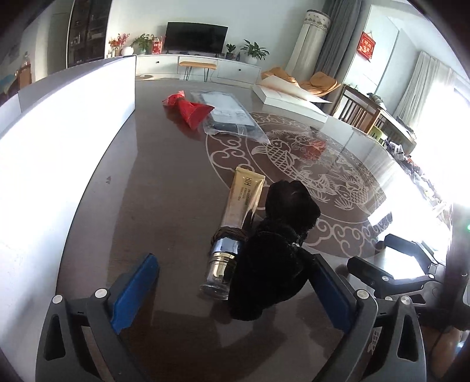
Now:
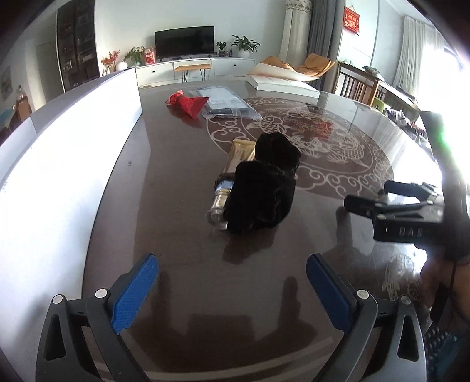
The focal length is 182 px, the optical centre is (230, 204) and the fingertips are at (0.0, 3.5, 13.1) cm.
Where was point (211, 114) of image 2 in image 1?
[214, 128]
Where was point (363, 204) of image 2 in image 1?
[369, 272]
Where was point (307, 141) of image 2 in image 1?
[316, 179]
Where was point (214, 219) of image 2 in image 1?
[212, 291]
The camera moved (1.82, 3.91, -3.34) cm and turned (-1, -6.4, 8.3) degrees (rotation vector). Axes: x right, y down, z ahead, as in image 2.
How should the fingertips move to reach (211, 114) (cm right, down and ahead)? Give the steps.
In image 1: (214, 128)
Lens distortion: too large to triangulate
Depth by eye ≈ 26.3 cm
Right of the camera ≈ -3.0 cm
Down from the camera ≈ -14.4 cm
Offset = (right, down, depth) - fingertips = (-3.0, -14.4, 26.3) - (0.0, 3.5, 13.1) = (-3.0, -17.9, 13.2) cm
Between the fingers? no
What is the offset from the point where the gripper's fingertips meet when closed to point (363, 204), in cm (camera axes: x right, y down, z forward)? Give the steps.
In image 1: (369, 272)
Lens distortion: too large to triangulate
Depth by eye ≈ 13.7 cm
Right of the camera ≈ 12.5 cm
Down from the camera ≈ 0.0 cm
Offset = (right, down, depth) - fingertips = (12.5, 0.0, 13.7) - (0.0, 3.5, 13.1) = (12.5, -3.5, 0.6) cm
Between the fingers? no
